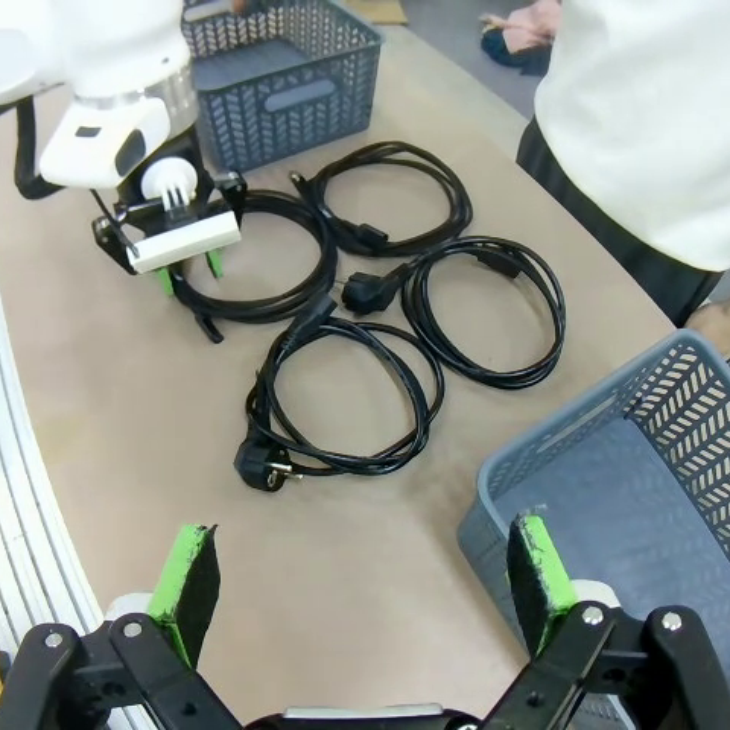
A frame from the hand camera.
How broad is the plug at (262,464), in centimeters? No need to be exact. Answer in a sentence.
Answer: The plug at (262,464) measures 4 centimeters across.
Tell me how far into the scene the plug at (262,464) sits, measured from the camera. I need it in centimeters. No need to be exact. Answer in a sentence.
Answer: The plug at (262,464) sits 40 centimeters from the camera.
